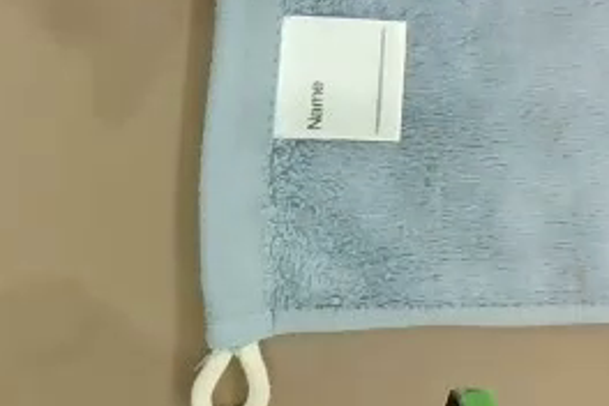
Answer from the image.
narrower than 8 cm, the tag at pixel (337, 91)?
Yes
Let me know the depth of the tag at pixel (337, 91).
Close to 21 cm.
